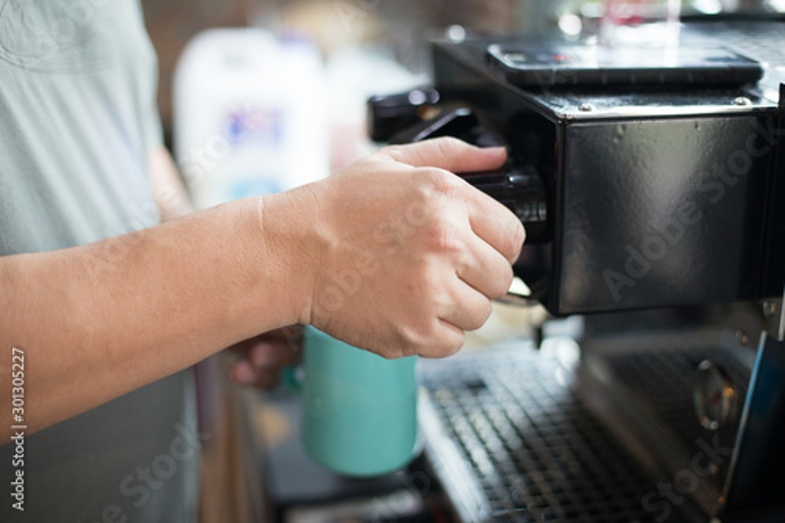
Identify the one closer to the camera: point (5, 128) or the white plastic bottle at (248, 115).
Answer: It's point (5, 128).
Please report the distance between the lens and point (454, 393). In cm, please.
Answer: Around 66.0 centimeters.
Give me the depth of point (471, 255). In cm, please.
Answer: Somewhere near 46.5 centimeters.
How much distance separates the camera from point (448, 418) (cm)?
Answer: Looks like 63.3 centimeters.
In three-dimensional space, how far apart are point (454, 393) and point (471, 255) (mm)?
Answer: About 210 millimeters.
